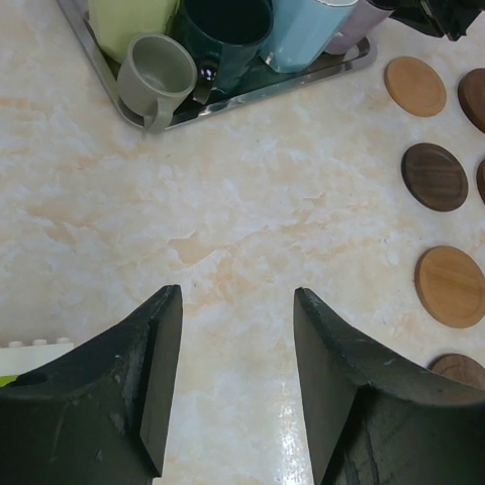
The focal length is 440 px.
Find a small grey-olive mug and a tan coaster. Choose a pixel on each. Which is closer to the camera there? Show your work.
Small grey-olive mug: at (148, 61), depth ≈ 40.5 cm
Tan coaster: at (413, 81), depth ≈ 56.2 cm
Comparison: 40.5 < 56.2
Answer: small grey-olive mug
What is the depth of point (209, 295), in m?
0.390
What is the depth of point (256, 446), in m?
0.357
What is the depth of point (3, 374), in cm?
29.4
